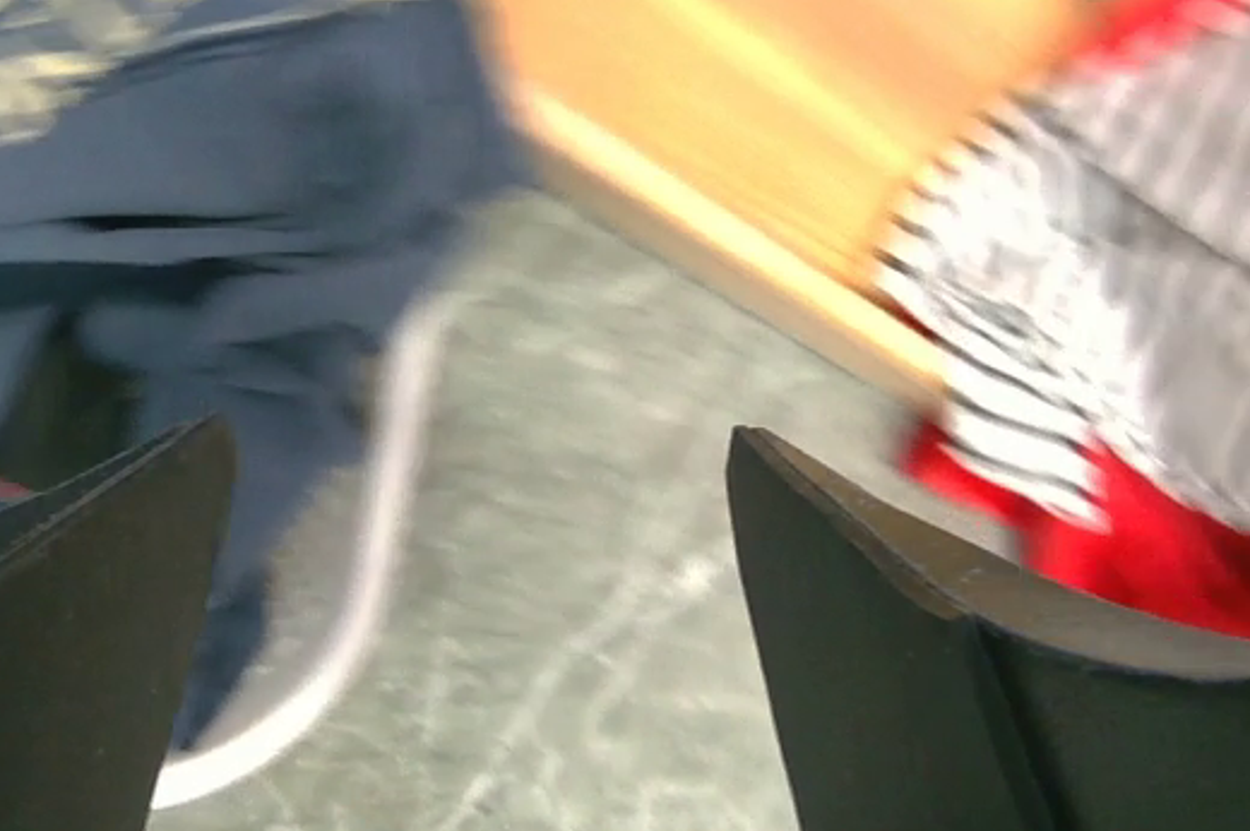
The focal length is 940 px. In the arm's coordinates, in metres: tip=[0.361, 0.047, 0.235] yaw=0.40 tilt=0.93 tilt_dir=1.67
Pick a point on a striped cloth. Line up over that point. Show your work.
Striped cloth: at (1087, 255)
Spot straight below the gripper: (338, 393)
Error right in the image ≈ 0.346 m
Error up in the image ≈ 0.055 m
Image right, in the arm's axes = (cos(yaw), sin(yaw)) = (cos(0.40), sin(0.40)) = (0.921, 0.389)
Image up, in the arm's axes = (-sin(yaw), cos(yaw)) = (-0.389, 0.921)
Move = error right × image right + error up × image up = 0.346 × (0.921, 0.389) + 0.055 × (-0.389, 0.921) = (0.297, 0.185) m
Target = tip + move = (0.361, 0.047) + (0.297, 0.185) = (0.658, 0.232) m
Distance to move = √(0.297² + 0.185²) = 0.350 m
Lined up before the move (within 0.02 m)? 0.350 ≥ 0.02, so no
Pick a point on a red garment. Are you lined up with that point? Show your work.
Red garment: at (1174, 563)
Spot straight below the gripper: (338, 393)
Error right in the image ≈ 0.396 m
Error up in the image ≈ -0.088 m
Image right, in the arm's axes = (cos(yaw), sin(yaw)) = (cos(0.40), sin(0.40)) = (0.921, 0.389)
Image up, in the arm's axes = (-sin(yaw), cos(yaw)) = (-0.389, 0.921)
Move = error right × image right + error up × image up = 0.396 × (0.921, 0.389) + (-0.088) × (-0.389, 0.921) = (0.399, 0.073) m
Target = tip + move = (0.361, 0.047) + (0.399, 0.073) = (0.760, 0.120) m
Distance to move = √(0.399² + 0.073²) = 0.406 m
Lined up (within 0.02 m)? 0.406 ≥ 0.02, so no
